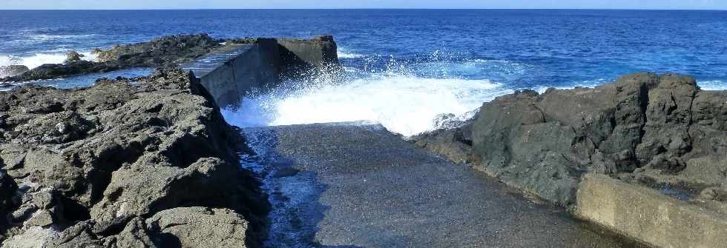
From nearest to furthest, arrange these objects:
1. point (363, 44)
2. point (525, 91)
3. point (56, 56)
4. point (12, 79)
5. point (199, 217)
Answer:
1. point (199, 217)
2. point (525, 91)
3. point (12, 79)
4. point (56, 56)
5. point (363, 44)

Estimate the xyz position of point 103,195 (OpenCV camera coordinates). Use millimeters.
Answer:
(-2284, 632, 5344)

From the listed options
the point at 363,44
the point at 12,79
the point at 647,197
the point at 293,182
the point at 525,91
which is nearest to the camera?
the point at 647,197

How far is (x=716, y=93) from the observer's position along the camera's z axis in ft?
26.1

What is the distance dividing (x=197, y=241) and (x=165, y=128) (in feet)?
9.86

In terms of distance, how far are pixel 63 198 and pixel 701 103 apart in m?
7.41

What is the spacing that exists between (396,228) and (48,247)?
3284mm

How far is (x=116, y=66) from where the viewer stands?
1509 centimetres

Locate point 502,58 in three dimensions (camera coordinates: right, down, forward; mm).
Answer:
(5995, -2846, 26219)

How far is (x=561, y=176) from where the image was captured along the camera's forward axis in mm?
7145

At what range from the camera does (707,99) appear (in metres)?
7.80

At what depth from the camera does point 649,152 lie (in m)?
7.59

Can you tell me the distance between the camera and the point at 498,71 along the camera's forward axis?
2153 centimetres

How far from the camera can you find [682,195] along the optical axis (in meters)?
6.67

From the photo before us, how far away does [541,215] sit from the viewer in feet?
21.6

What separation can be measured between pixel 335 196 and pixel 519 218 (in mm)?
2119

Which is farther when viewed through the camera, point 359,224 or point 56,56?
point 56,56

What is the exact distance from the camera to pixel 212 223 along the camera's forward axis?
4320 mm

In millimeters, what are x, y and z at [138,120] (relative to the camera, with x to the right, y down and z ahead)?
(-2582, -43, 6977)

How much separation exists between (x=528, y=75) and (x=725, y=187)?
14.8 m

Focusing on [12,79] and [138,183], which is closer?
[138,183]

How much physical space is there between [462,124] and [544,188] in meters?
3.46

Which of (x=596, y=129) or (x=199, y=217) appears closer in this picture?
(x=199, y=217)
